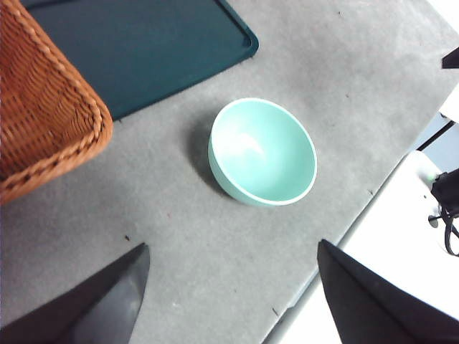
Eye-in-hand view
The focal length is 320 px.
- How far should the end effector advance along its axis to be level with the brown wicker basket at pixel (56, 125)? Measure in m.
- Around 0.180 metres forward.
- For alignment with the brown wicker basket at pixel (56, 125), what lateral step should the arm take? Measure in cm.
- I'd say 15.8 centimetres to the left.
